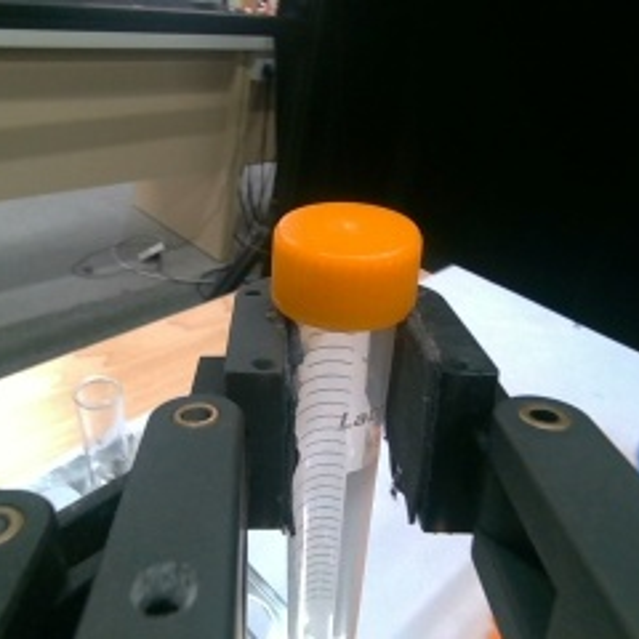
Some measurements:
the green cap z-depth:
green cap not visible
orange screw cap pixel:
(344,267)
